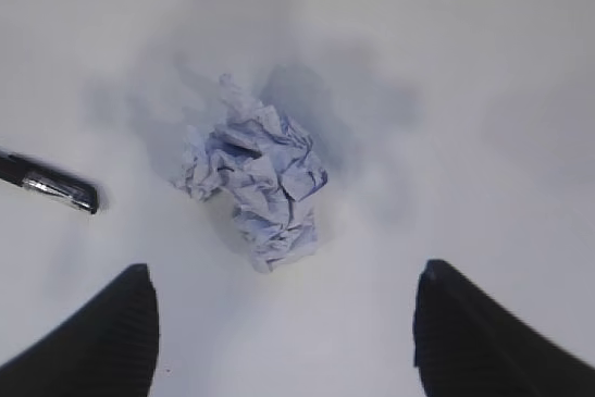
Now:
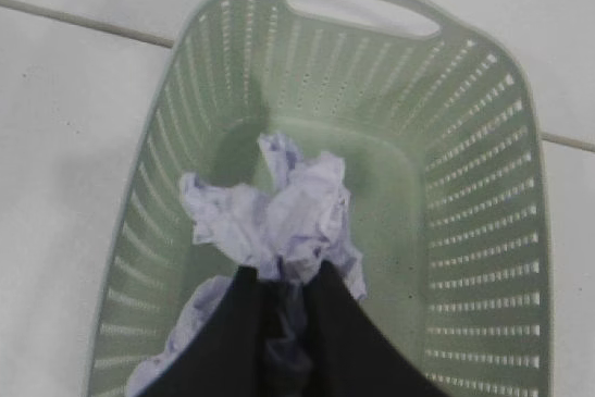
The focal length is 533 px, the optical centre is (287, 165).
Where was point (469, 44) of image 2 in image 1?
out of view
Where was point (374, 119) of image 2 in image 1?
out of view
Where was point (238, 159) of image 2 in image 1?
out of view
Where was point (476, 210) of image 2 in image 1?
out of view
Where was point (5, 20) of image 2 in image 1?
out of view
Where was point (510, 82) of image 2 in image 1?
out of view
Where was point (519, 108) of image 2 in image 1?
out of view
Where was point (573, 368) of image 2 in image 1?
out of view
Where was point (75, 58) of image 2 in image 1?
out of view
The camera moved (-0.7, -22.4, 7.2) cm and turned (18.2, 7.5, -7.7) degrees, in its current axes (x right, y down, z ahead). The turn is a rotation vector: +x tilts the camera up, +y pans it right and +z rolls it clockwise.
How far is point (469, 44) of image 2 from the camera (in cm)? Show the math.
Match in image 1: out of view, so can't triangulate
Depth by eye: about 23.2 cm
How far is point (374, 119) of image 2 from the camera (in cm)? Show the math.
Match in image 1: out of view, so can't triangulate
Depth by eye: about 29.4 cm
